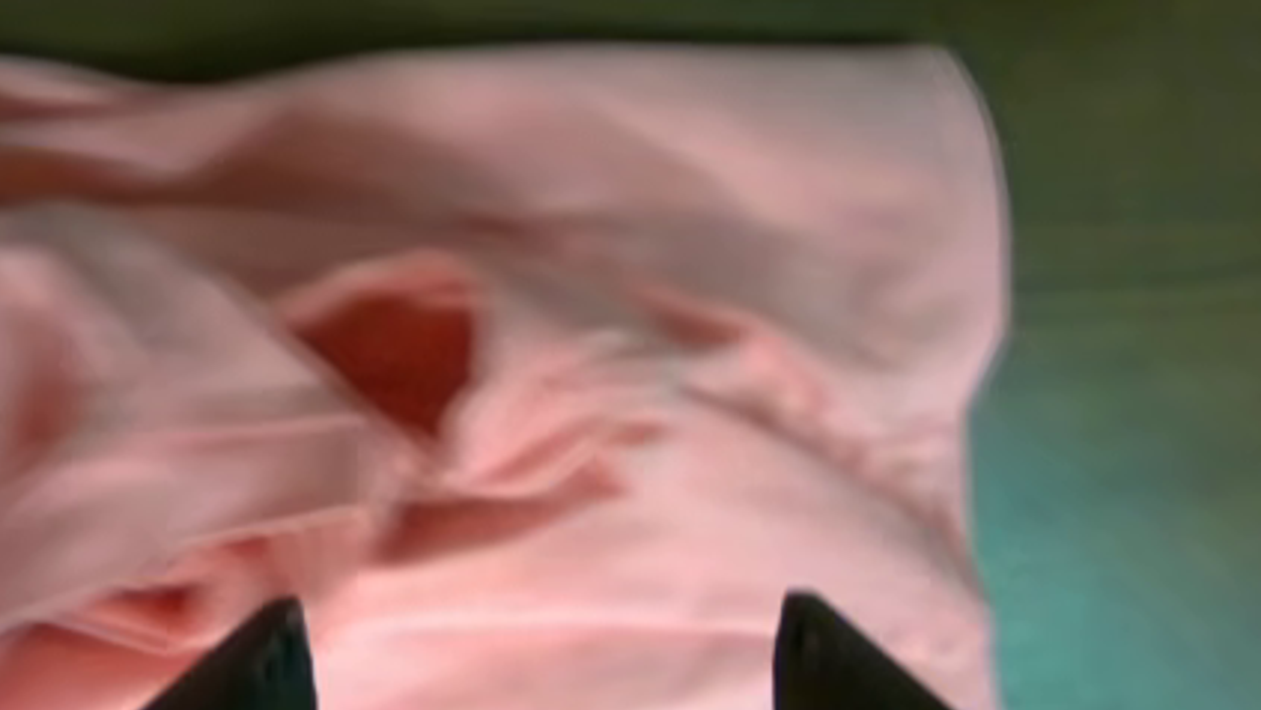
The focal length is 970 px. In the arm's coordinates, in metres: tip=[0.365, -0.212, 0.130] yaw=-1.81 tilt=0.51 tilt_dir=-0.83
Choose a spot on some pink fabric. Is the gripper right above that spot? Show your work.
Pink fabric: pixel (472, 344)
Where the gripper would land: (404, 468)
Error right in the image ≈ 0.014 m
Error up in the image ≈ 0.023 m
Image right, in the arm's axes = (cos(yaw), sin(yaw)) = (cos(-1.81), sin(-1.81)) = (-0.237, -0.972)
Image up, in the arm's axes = (-sin(yaw), cos(yaw)) = (0.972, -0.237)
Move = error right * image right + error up * image up = 0.014 * (-0.237, -0.972) + 0.023 * (0.972, -0.237) = (0.019, -0.019) m
Target = tip + move = (0.365, -0.212) + (0.019, -0.019) = (0.384, -0.231) m
Distance to move = sqrt(0.019^2 + (-0.019)^2) = 0.027 m
Lined up (within 0.02 m)? 0.027 >= 0.02, so no
